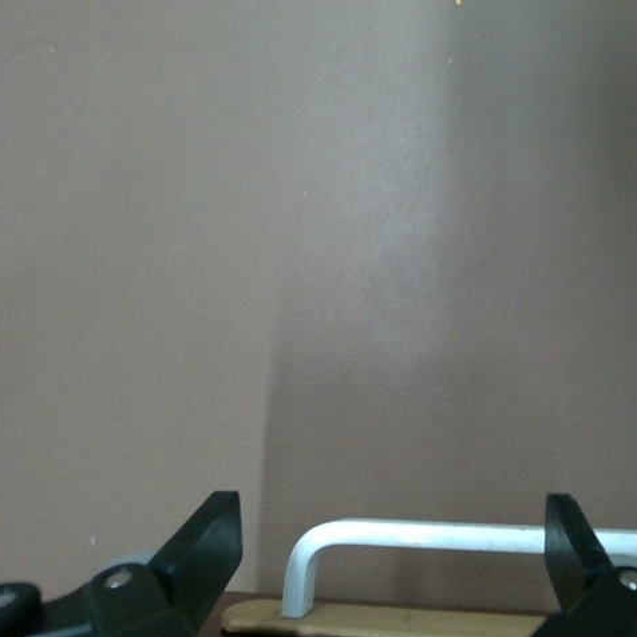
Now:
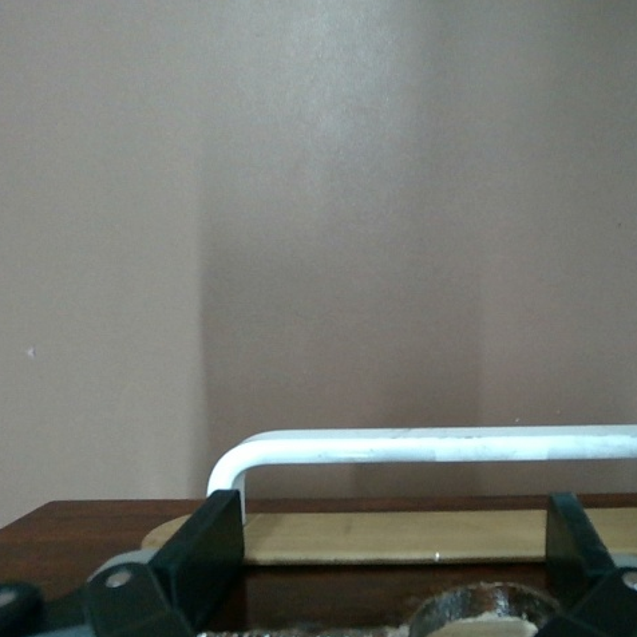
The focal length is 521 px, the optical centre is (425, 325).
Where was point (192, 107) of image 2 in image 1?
[261, 327]
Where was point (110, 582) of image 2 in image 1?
on the gripper
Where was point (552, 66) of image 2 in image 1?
[577, 289]
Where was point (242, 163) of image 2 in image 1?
[300, 375]
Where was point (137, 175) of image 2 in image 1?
[209, 385]
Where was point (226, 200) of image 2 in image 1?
[284, 407]
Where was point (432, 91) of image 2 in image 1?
[470, 313]
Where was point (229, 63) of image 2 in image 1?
[296, 291]
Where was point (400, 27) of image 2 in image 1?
[442, 260]
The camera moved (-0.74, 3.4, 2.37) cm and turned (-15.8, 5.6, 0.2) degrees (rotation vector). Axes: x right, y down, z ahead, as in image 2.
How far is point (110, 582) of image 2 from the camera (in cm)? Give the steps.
Same point in image 1: it moves with the camera, so can't triangulate
Depth by eye ≈ 10.3 cm
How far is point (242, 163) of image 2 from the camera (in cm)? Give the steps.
Same point in image 1: (300, 375)
Lens distortion: small
Corrected for the turn = (300, 375) rotated by (15.8, -5.6, -0.2) degrees = (242, 230)
Disparity in y = 230 - 163 = 67 px
Pixels from centre = 230 - 325 = -95 px
Depth = (focal length × move down - pixels from centre × move ahead) / disparity = (521 × 3.4 - (-95) × 2.37) / 67 = (1771.4 - (-225.15)) / 67 = 1996.55 / 67 = 29.8 cm
